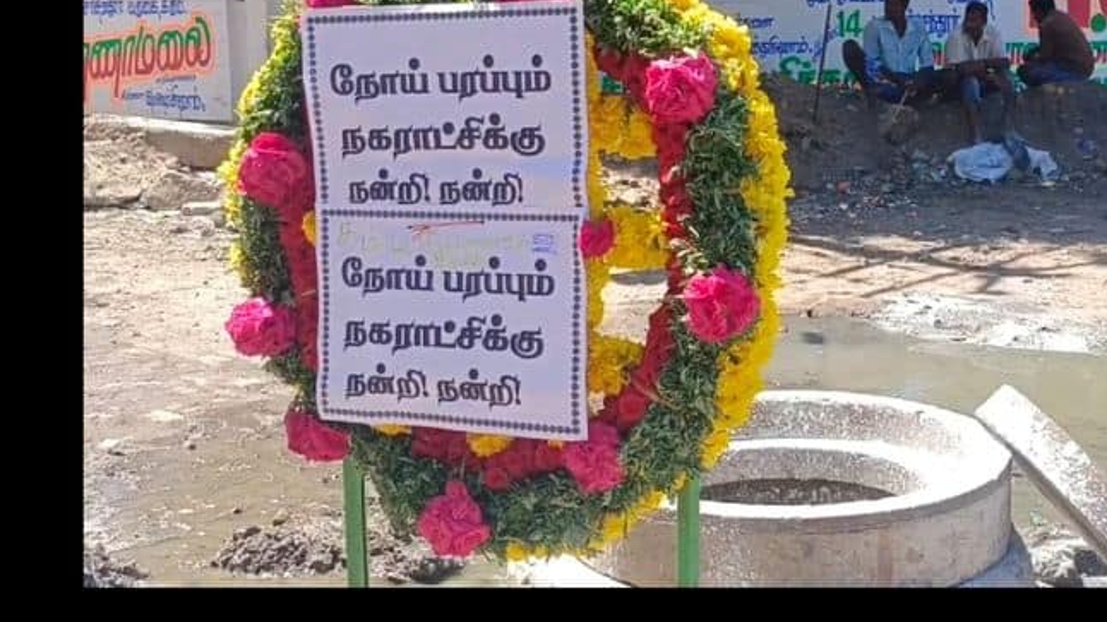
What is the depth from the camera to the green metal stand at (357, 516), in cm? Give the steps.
Opposite edges: (353, 461), (357, 587)
Actual size parallel to the image plane ≈ 34.5 cm
Apparent size = sqrt((357 - 353)^2 + (587 - 461)^2) = 126 px
Focal length ≈ 1420 px
Distance from the camera = focal length * actual size / apparent size = 1420 * 34.5 / 126 = 388.8 cm
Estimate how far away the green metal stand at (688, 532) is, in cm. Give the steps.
Opposite edges: (688, 481), (688, 587)
Actual size parallel to the image plane ≈ 28.0 cm
Apparent size = 587 - 481 = 106 px
Distance from the camera = focal length * actual size / apparent size = 1420 * 28.0 / 106 = 375.1 cm
